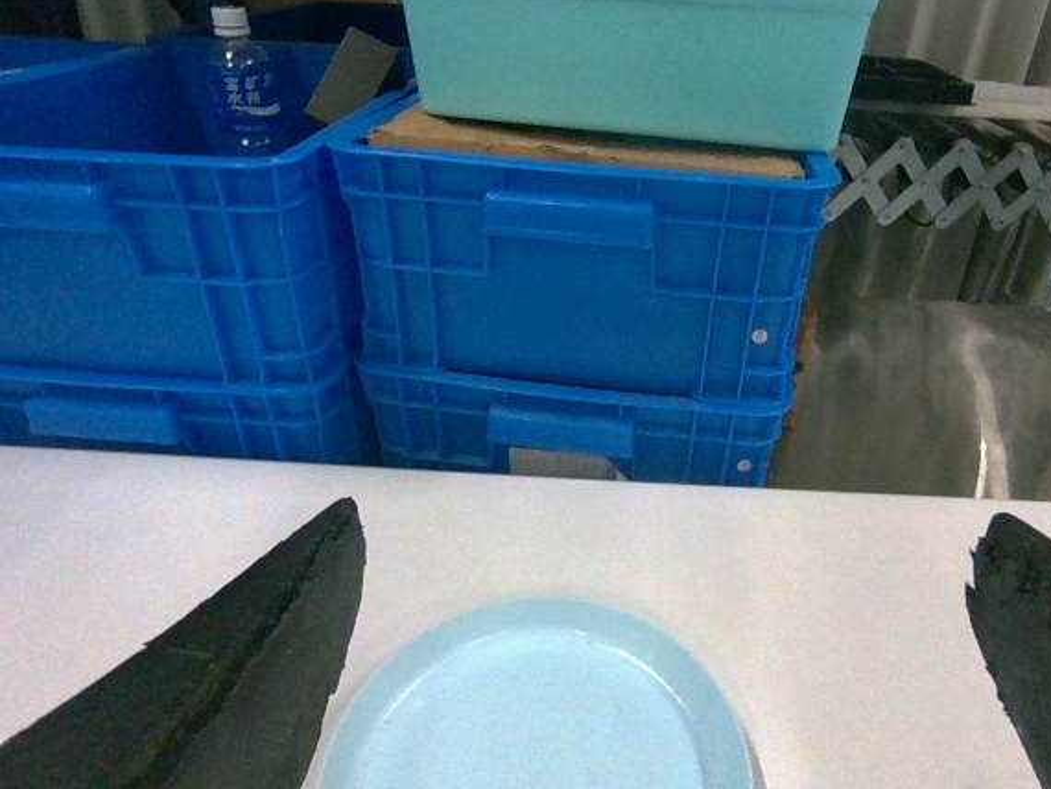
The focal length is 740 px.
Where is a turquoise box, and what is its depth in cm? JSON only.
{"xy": [637, 43], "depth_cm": 47.9}
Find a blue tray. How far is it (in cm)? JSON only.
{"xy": [537, 706], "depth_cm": 35.9}
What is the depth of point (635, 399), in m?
0.516
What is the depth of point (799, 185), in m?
0.440
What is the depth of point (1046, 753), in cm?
8.6
